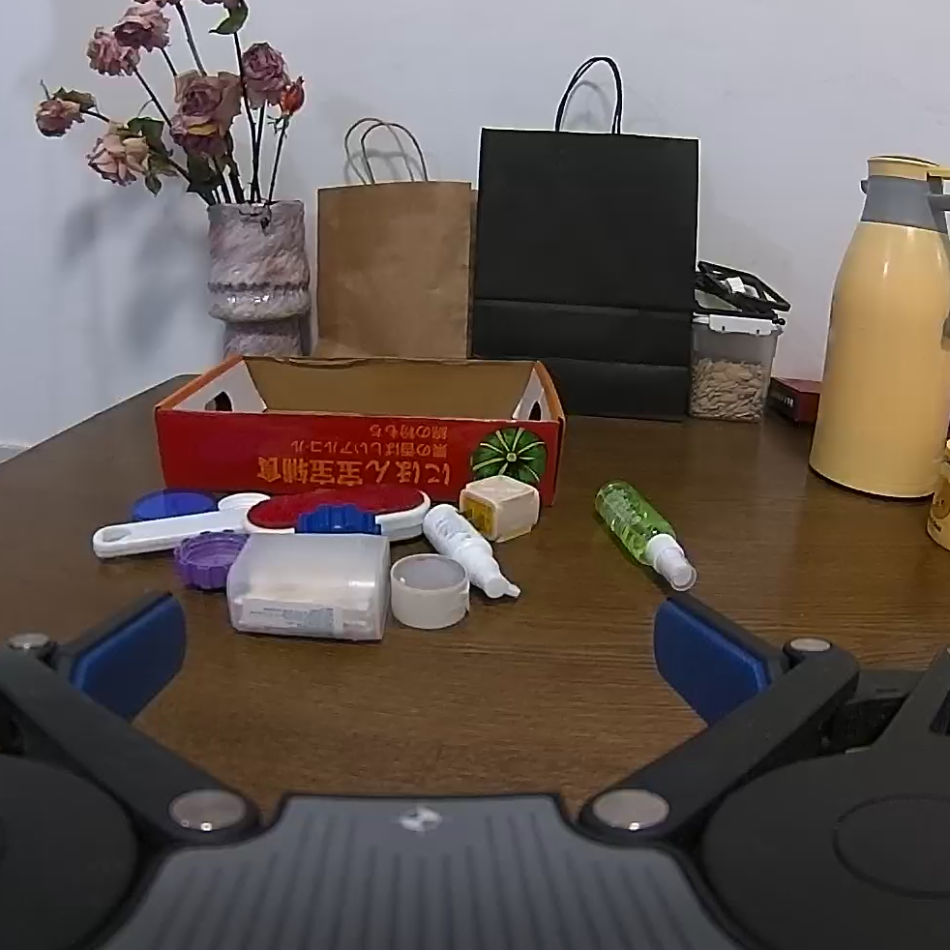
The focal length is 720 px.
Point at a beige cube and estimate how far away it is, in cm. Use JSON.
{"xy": [499, 507], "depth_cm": 49.4}
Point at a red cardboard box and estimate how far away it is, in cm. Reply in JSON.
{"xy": [359, 461], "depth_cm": 56.3}
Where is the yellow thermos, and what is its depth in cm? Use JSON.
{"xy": [896, 331], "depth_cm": 53.4}
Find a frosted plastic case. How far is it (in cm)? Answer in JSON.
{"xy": [311, 587], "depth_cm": 37.5}
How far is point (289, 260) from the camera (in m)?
0.868
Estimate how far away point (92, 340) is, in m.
1.064
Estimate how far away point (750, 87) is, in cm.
78.1
